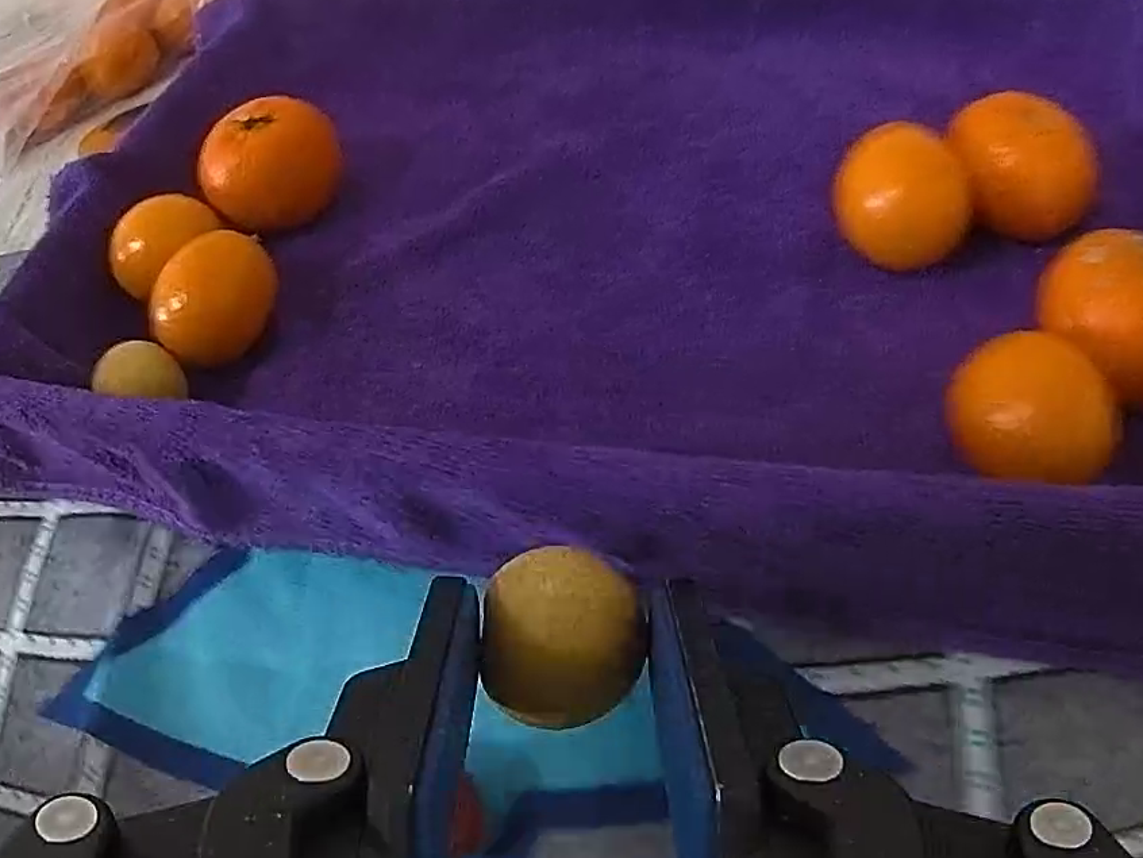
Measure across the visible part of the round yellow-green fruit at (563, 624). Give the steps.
Actual size ~ 2.7 cm
Edge pixels: (563, 546), (563, 727)
Apparent size = 727 - 546 = 181 px
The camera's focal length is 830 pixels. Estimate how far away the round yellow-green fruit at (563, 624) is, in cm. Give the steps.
Distance = focal length * actual size / apparent size = 830 * 2.7 / 181 = 12.4 cm
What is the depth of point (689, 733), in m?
0.082
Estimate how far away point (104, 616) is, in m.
0.165
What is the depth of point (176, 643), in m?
0.160
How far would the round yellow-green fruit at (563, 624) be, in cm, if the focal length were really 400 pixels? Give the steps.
Distance = focal length * actual size / apparent size = 400 * 2.7 / 181 = 6.0 cm
